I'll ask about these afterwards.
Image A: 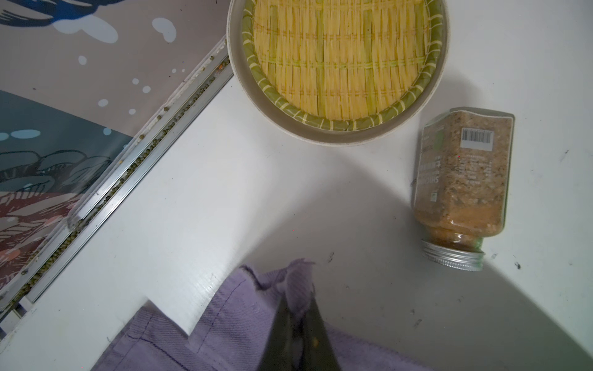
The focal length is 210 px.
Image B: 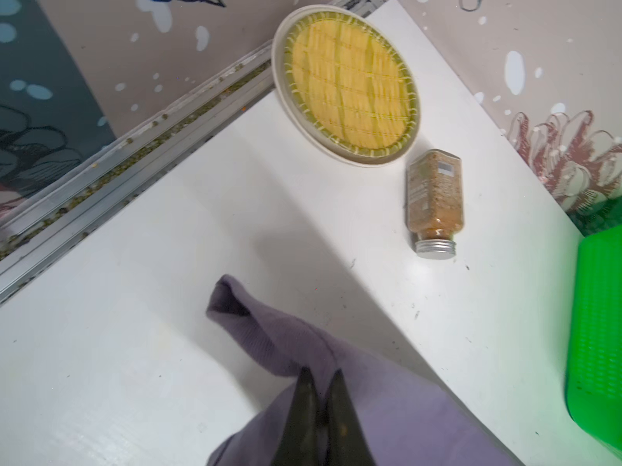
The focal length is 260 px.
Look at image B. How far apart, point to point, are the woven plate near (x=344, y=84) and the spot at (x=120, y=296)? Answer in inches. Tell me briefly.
Somewhere around 12 inches.
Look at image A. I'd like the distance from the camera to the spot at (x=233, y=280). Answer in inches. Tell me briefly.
Close to 7 inches.
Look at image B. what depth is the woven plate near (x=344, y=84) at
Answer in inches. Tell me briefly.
Looks like 12 inches.
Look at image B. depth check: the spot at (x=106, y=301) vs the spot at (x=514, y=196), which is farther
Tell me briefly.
Probably the spot at (x=514, y=196).
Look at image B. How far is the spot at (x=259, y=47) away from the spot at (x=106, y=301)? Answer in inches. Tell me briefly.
roughly 13 inches
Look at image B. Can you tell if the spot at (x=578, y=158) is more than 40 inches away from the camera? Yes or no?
no
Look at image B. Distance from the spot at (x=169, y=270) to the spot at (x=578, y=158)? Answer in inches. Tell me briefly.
25 inches
